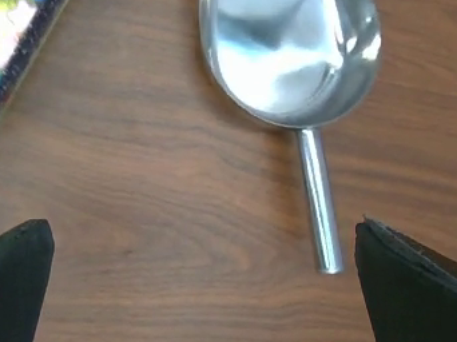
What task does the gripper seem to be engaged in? It seems to be reaching for a utensil by its handle to pick it up.
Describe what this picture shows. A shiny metal scoop lies on a brown wood-grain table, with two dark gripper fingers at the lower edges and part of another object in the top left corner.
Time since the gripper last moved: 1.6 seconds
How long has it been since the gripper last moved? 1.6 seconds
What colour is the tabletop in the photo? The tabletop is brown.
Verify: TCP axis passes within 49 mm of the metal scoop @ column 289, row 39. Nope
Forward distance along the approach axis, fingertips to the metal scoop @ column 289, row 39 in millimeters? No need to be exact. 212 mm
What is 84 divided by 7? 84 divided by 7 is 12.
